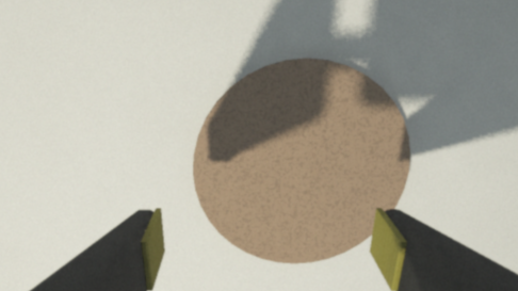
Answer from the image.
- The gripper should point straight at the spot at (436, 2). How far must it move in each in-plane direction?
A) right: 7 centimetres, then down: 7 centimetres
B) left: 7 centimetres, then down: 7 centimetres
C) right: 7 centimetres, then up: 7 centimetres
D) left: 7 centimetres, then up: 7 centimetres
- C
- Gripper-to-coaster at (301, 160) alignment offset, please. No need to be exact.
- right: 2 centimetres, then up: 1 centimetre
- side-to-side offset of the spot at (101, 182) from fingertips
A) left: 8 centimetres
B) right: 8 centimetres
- A
